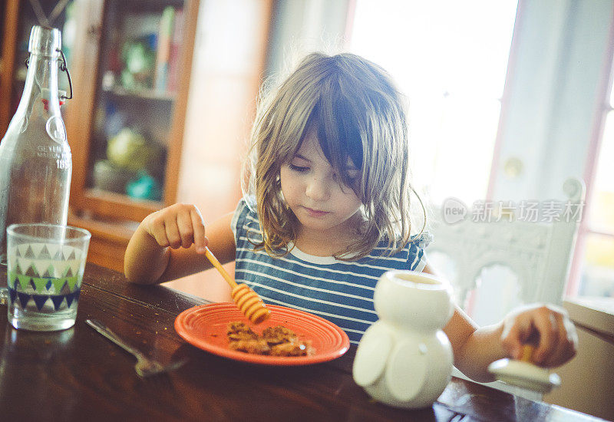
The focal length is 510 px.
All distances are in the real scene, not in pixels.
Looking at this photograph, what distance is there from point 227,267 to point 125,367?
1.57 metres

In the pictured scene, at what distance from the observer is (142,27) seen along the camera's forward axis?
2.21 m

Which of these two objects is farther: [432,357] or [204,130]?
[204,130]

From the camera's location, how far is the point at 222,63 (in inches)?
79.7

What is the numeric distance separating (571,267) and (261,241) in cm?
137

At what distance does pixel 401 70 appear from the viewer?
82.8 inches

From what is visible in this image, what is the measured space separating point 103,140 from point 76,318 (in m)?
1.84

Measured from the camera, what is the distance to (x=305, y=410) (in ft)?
1.63

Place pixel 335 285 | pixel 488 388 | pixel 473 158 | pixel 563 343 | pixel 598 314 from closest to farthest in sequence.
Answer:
pixel 563 343 → pixel 488 388 → pixel 335 285 → pixel 598 314 → pixel 473 158

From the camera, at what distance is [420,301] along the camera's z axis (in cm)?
49

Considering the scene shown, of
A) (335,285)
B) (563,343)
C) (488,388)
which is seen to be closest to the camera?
(563,343)

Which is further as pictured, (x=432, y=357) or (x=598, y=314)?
(x=598, y=314)

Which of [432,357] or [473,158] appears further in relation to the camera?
[473,158]

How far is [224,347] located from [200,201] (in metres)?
1.49

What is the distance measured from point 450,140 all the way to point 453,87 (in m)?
0.21

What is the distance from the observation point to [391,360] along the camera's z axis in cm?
49

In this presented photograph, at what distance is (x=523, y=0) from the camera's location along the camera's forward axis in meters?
1.84

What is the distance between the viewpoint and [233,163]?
86.2 inches

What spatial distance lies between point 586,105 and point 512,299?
0.73m

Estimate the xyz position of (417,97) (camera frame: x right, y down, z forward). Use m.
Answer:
(0.46, -0.47, 2.09)

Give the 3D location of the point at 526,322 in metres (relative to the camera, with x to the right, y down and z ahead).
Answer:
(0.22, 0.11, 0.52)

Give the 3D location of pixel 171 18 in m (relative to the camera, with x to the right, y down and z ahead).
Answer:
(-0.56, -0.80, 2.11)

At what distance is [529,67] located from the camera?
1.83 metres
